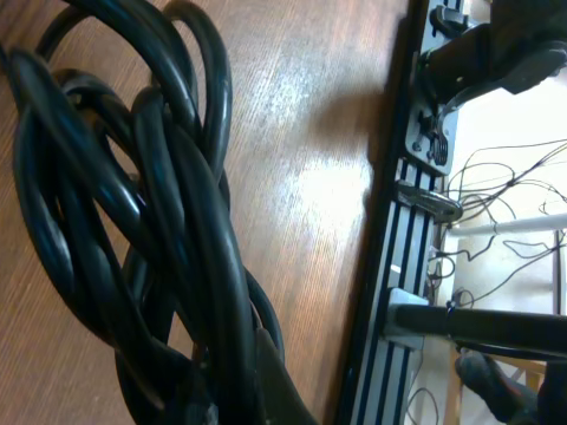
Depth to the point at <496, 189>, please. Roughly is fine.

167 centimetres

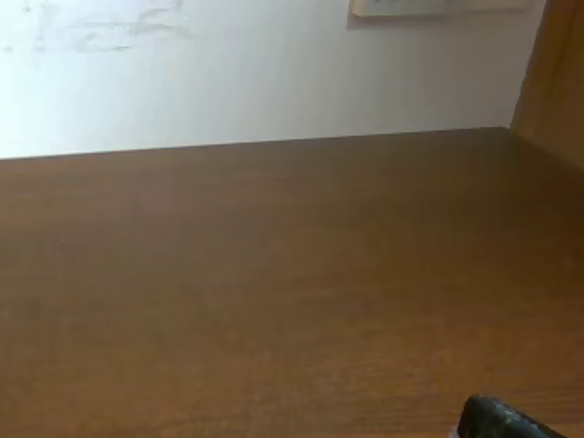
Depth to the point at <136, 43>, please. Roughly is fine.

55 centimetres

